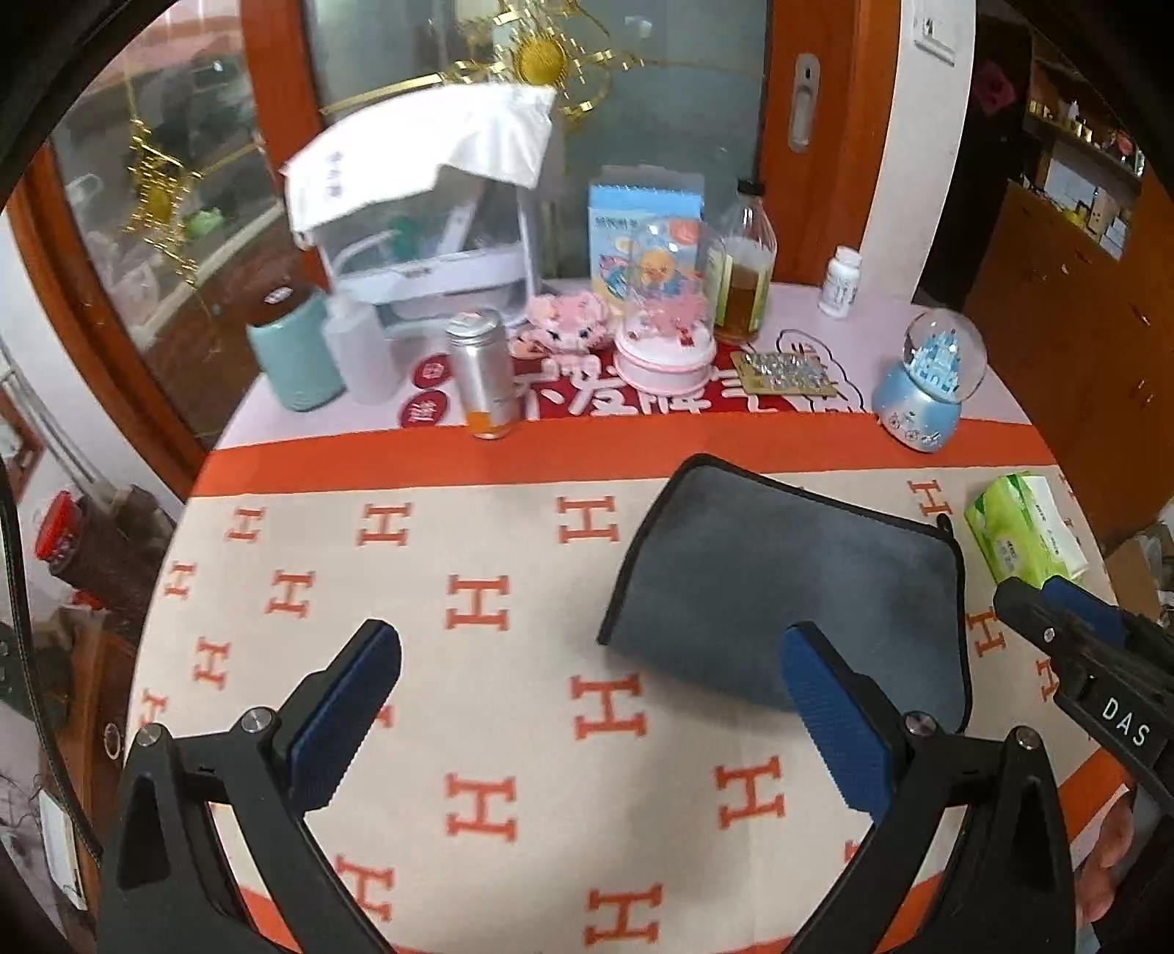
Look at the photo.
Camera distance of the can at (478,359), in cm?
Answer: approximately 35.0 centimetres
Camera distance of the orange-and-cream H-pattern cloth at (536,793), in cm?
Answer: approximately 24.0 centimetres
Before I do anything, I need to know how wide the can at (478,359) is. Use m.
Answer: approximately 0.050 metres
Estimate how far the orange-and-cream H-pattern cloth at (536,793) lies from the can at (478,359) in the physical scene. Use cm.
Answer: approximately 32.4 centimetres
